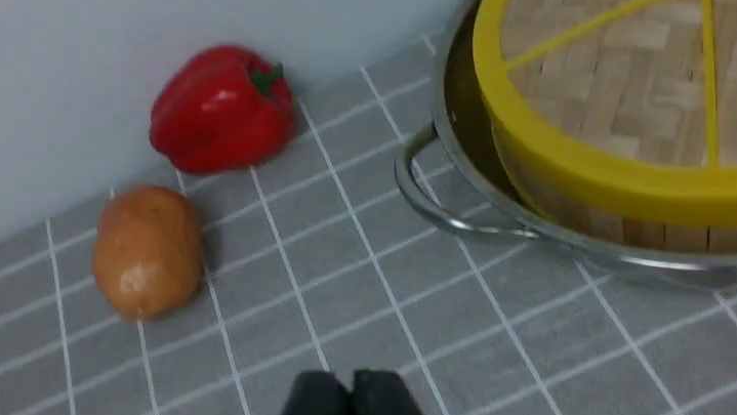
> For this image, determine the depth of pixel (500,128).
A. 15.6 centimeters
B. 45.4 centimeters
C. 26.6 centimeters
B
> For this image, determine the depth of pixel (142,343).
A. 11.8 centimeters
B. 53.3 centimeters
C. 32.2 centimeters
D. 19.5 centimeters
B
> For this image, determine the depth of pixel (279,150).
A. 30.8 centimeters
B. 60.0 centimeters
B
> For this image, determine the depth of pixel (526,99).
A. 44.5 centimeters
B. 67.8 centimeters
A
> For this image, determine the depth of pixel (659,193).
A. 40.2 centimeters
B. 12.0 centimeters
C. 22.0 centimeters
A
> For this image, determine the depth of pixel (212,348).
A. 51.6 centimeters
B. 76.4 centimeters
A
